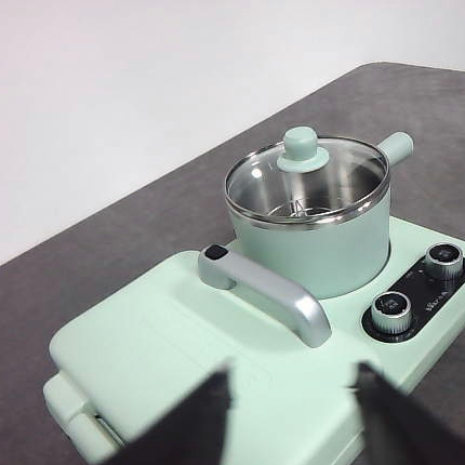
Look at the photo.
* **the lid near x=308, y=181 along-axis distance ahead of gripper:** 14 inches
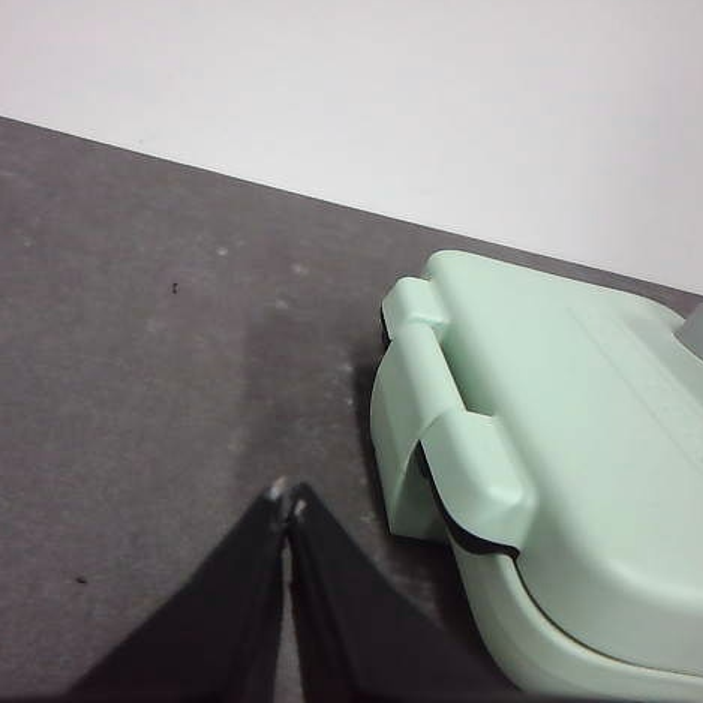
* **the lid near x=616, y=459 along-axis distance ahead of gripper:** 4 inches
